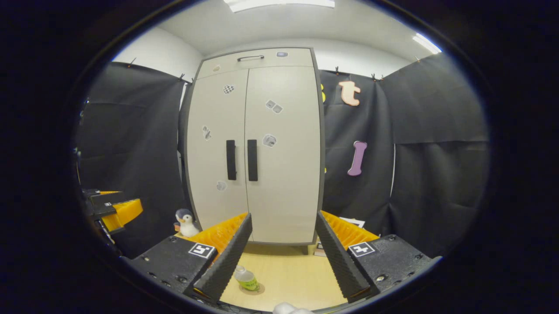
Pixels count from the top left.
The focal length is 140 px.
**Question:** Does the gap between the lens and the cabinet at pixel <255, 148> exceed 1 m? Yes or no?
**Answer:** no

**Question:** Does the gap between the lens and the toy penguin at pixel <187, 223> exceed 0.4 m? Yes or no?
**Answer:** yes

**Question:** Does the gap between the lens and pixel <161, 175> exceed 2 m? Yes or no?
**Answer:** no

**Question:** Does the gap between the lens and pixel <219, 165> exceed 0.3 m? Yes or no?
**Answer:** yes

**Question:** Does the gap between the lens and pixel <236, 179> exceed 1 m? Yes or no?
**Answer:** no

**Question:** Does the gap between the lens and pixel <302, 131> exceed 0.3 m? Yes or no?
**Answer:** yes

